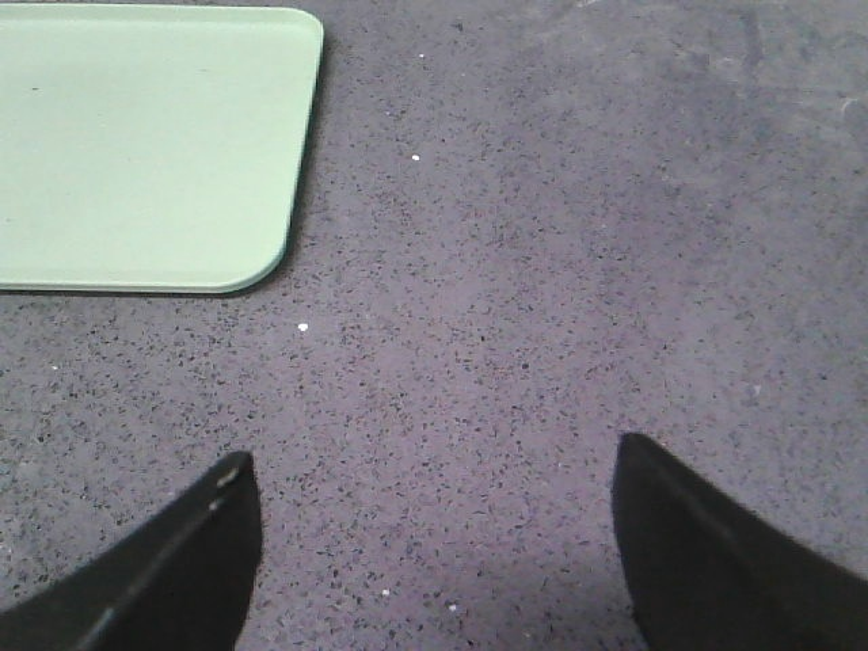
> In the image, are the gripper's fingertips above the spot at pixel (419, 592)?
Yes.
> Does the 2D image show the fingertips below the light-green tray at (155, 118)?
Yes.
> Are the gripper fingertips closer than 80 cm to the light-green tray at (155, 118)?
Yes.
